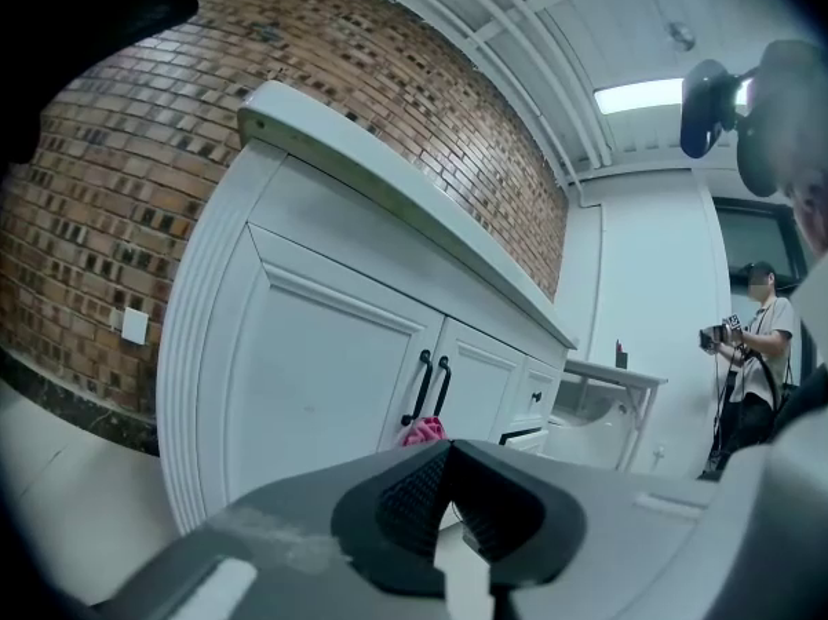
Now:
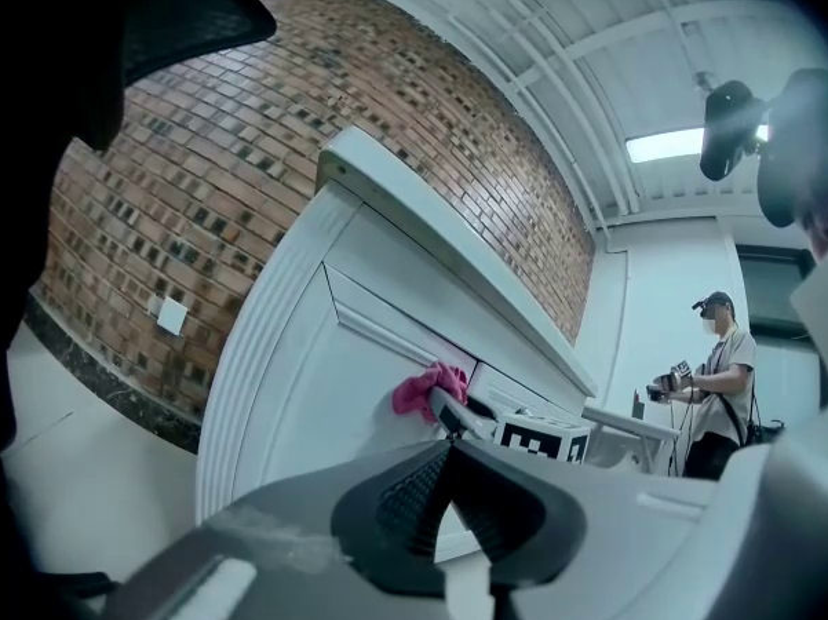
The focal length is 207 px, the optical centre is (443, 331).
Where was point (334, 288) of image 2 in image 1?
[261, 248]
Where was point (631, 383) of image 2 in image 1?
[612, 335]
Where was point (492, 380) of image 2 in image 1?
[463, 336]
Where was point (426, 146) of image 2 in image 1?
[377, 106]
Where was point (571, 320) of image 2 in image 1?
[548, 277]
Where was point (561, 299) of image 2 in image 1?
[536, 256]
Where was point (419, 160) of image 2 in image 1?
[370, 121]
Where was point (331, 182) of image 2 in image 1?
[253, 141]
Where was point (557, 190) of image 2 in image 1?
[524, 145]
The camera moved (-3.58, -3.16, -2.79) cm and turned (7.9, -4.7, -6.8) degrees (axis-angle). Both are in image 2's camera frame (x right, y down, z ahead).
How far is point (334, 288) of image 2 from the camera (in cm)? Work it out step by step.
Same point in image 1: (261, 248)
Lens distortion: too large to triangulate
Estimated depth ≈ 21.7 cm
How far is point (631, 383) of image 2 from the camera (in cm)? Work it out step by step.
Same point in image 1: (612, 335)
Lens distortion: too large to triangulate
Estimated depth ≈ 125.5 cm
